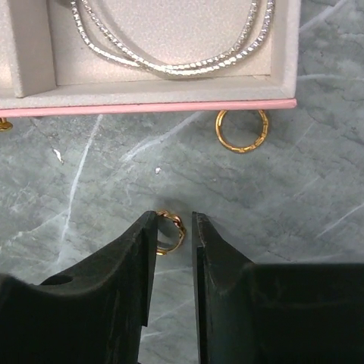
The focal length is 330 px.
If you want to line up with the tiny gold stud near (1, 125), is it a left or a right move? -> left
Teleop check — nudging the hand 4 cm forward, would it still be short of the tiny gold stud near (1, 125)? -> Nope.
